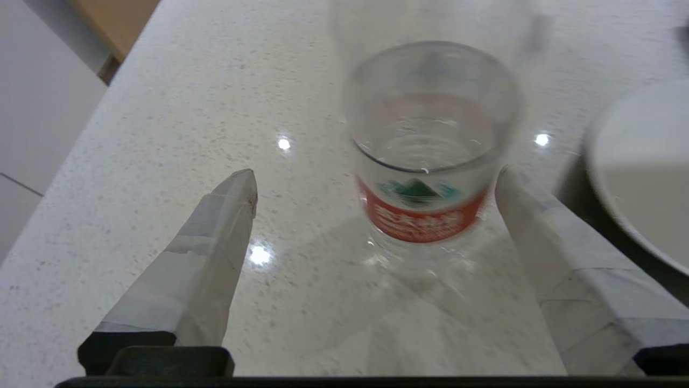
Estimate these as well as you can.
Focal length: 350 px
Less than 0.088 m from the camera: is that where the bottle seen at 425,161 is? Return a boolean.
false
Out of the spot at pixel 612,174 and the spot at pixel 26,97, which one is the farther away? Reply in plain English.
Of the spot at pixel 612,174 and the spot at pixel 26,97, the more remote from the camera is the spot at pixel 26,97.
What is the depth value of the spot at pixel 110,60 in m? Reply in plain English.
The spot at pixel 110,60 has a depth from the camera of 1.557 m.
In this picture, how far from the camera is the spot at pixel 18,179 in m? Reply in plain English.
The camera's distance to the spot at pixel 18,179 comes out to 1.086 m.
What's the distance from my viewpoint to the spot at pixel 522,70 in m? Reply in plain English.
In this image, the depth of the spot at pixel 522,70 is roughly 0.286 m.
